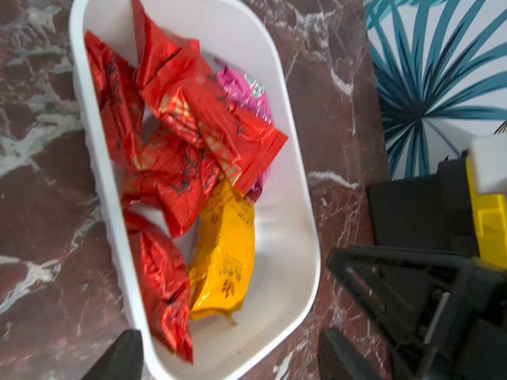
### To push the red sachet at pixel 119,99 away from the gripper, which side of it should your hand go on, right or left, as seen from the camera?
A: right
B: left
A

### What sign is the red sachet at pixel 119,99's horizontal offset from centre if leftward counts as positive, negative or positive?
A: positive
B: negative
A

### Which side edge of the image is the red tea bag at pixel 174,181 not close to, right or left?
A: right
B: left
A

